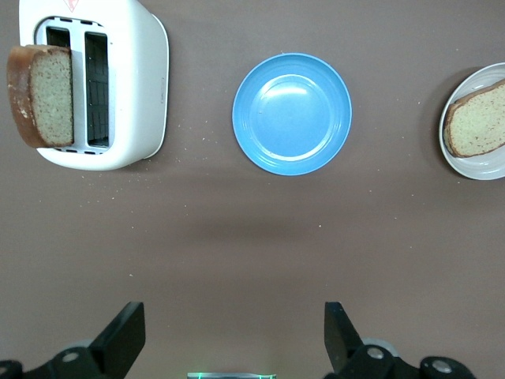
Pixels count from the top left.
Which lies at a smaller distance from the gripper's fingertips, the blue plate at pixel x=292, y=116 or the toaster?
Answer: the toaster
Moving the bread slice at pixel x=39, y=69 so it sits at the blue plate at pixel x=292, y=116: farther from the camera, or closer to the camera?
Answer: farther
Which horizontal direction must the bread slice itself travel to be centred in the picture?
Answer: right
